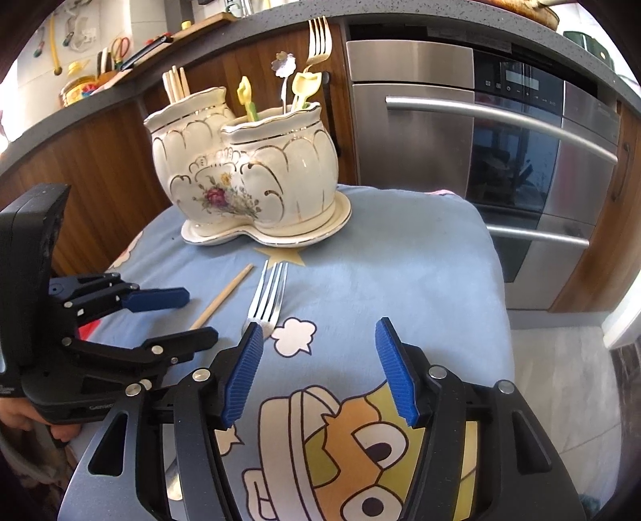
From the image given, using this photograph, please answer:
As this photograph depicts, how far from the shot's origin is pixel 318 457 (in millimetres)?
96

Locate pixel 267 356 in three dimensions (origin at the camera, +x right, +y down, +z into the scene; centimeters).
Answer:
(-3.4, 5.8, 14.6)

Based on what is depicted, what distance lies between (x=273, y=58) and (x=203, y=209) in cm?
30.8

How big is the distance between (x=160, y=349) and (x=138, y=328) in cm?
9.1

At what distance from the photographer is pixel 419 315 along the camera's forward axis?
0.496 feet

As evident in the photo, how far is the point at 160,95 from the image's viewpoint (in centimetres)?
36.0

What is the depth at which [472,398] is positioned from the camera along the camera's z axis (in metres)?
0.066

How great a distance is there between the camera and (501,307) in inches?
5.55

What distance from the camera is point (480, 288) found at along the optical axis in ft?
0.511

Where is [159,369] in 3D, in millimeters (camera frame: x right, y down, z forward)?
(-89, 58, 106)

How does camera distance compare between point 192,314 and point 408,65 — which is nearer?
point 192,314

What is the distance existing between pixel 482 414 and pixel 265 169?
17.7 centimetres

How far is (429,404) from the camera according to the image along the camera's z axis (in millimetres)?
65

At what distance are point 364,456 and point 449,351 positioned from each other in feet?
0.257

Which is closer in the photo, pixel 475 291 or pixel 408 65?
pixel 475 291

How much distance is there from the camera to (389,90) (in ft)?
0.994

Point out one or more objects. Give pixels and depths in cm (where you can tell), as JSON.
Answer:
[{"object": "silver fork", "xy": [266, 300], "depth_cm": 18.0}, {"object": "white floral ceramic utensil holder", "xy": [244, 180], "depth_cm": 16.4}, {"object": "single wooden chopstick", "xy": [222, 296], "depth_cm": 18.7}, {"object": "gold fork", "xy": [318, 40]}, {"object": "steel oven", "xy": [500, 141], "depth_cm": 29.6}]

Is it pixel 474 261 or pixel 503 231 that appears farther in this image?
pixel 503 231
